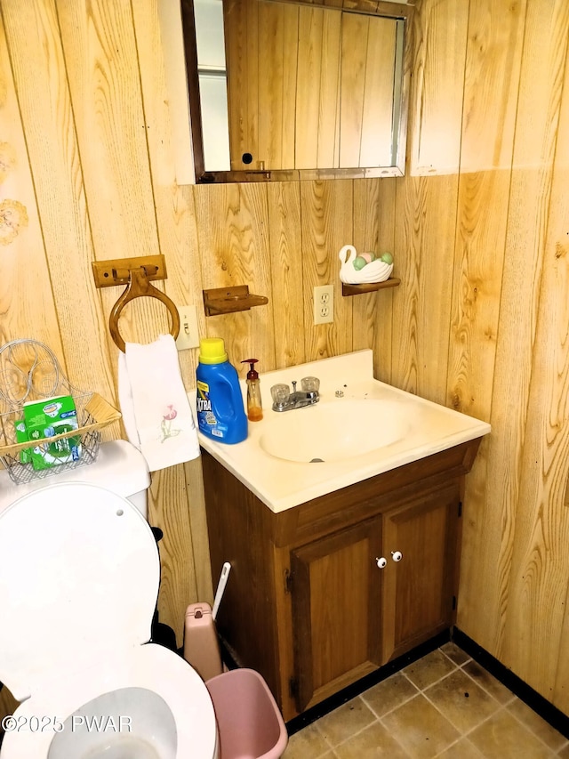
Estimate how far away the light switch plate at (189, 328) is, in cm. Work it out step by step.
Opposite edges: (183, 306), (188, 350)
Physical size across the line of sight ≈ 12.3 cm
Size in the image = √((188 - 183)² + (350 - 306)²) = 44 px
Focal length ≈ 530 px
Depth = focal length × physical size / size in the image = 530 × 12.3 / 44 = 148.2 cm
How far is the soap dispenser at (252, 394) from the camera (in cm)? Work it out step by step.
Opposite edges: (249, 358), (256, 422)
Physical size across the line of sight ≈ 18.3 cm
Size in the image = √((256 - 249)² + (422 - 358)²) = 64 px
Depth = focal length × physical size / size in the image = 530 × 18.3 / 64 = 151.5 cm
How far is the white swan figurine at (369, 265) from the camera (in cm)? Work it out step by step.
Opposite edges: (339, 264), (393, 264)
Physical size across the line of sight ≈ 15.9 cm
Size in the image = 393 - 339 = 54 px
Depth = focal length × physical size / size in the image = 530 × 15.9 / 54 = 156.1 cm
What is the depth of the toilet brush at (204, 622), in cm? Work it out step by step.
Opposite edges: (224, 563), (217, 676)
Physical size across the line of sight ≈ 31.0 cm
Size in the image = √((224 - 217)² + (676 - 563)²) = 113 px
Depth = focal length × physical size / size in the image = 530 × 31.0 / 113 = 145.4 cm
